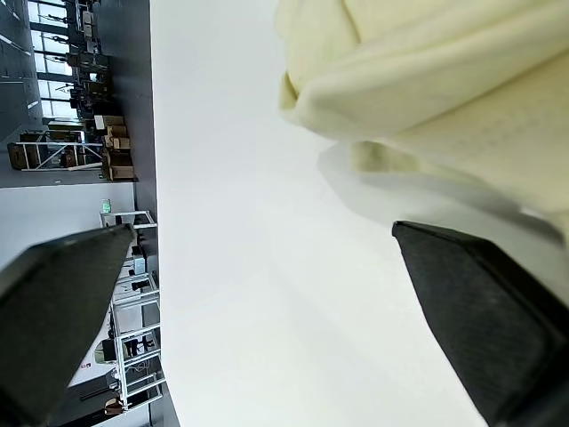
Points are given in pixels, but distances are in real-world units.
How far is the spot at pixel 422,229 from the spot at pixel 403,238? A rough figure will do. About 7 millimeters
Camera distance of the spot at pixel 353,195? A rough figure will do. About 120 millimeters
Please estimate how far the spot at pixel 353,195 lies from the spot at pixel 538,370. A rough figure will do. About 85 millimeters
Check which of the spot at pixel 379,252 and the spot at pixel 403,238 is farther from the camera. The spot at pixel 379,252
